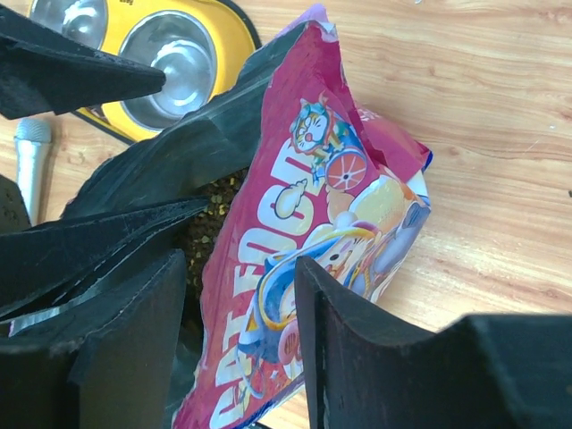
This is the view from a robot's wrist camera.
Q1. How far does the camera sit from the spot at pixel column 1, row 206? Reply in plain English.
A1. From the lens, the spot at pixel column 1, row 206 is about 0.140 metres away.

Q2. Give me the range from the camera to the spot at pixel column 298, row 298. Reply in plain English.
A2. From the lens, the spot at pixel column 298, row 298 is about 0.132 metres away.

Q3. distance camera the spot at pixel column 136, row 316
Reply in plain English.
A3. The camera is separated from the spot at pixel column 136, row 316 by 0.086 metres.

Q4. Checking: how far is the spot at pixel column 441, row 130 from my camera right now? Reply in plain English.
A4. The spot at pixel column 441, row 130 sits 0.398 metres from the camera.

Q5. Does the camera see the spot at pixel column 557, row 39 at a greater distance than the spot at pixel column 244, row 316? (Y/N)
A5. Y

